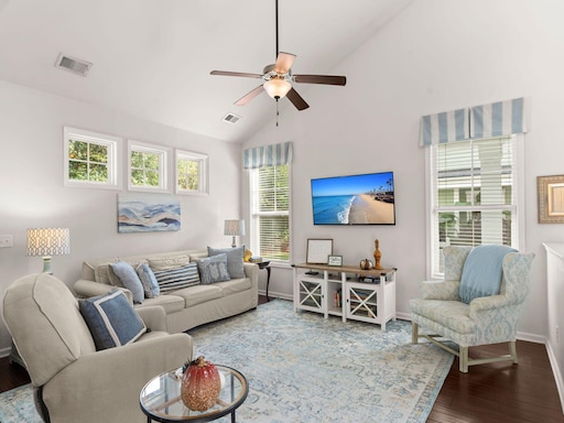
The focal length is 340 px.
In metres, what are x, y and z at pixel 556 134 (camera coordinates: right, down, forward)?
(2.77, -0.77, 3.61)

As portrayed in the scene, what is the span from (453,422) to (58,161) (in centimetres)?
433

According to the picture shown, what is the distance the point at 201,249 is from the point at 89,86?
102 inches

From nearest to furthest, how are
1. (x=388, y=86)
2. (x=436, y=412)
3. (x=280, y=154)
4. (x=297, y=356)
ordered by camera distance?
1. (x=436, y=412)
2. (x=297, y=356)
3. (x=388, y=86)
4. (x=280, y=154)

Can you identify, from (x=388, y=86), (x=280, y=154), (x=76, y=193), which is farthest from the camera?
(x=280, y=154)

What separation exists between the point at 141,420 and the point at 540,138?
4.35 metres

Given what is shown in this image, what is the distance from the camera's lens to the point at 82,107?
12.9 ft

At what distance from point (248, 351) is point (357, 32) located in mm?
4115

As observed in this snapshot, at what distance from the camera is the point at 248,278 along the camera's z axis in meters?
4.79

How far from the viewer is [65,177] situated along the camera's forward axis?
3783 millimetres

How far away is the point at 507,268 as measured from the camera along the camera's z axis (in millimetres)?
3027

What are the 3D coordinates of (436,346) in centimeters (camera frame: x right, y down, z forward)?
(154, 135, 347)

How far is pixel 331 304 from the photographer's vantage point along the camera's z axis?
4506 mm

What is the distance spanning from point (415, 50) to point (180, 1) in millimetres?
2861

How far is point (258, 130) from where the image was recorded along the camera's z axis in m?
5.94

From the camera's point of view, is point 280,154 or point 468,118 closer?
point 468,118

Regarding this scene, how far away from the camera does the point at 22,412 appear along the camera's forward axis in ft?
7.48

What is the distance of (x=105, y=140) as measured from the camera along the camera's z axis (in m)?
4.21

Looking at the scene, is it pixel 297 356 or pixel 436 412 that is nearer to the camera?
pixel 436 412

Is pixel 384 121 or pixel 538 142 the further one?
pixel 384 121

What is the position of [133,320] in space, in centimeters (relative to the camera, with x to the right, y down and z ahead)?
(-107, 78, 242)

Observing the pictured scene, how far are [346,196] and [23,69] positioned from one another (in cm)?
399

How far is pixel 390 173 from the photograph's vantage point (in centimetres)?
454
